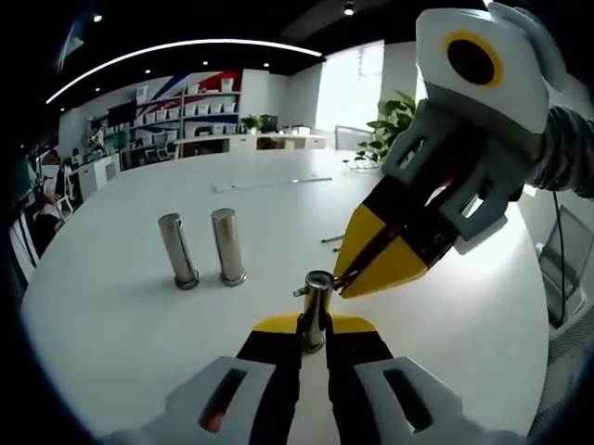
does pixel (170,263) sit further than 0.3 m away from the lens
(A) No
(B) Yes
Answer: (A)
Judge whether pixel (322,188) lies more than 0.2 m away from the camera.
(A) Yes
(B) No
Answer: (A)
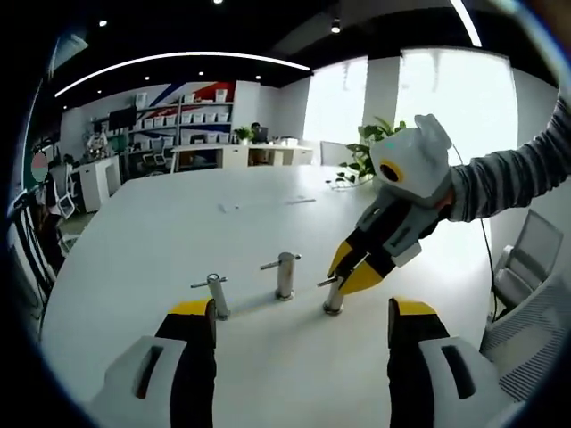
does pixel (421,80) sit further than 4 m away from the lens
(A) Yes
(B) No
Answer: (B)
Judge whether pixel (219,179) lies more than 0.3 m away from the camera.
(A) No
(B) Yes
Answer: (B)
